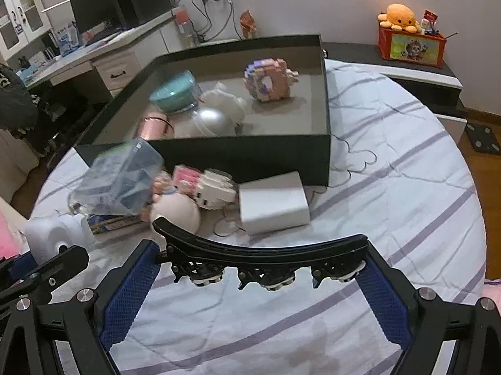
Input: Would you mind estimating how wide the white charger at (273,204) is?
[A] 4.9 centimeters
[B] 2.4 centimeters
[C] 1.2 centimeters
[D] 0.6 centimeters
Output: A
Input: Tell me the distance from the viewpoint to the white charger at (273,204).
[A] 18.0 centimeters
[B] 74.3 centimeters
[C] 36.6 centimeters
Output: A
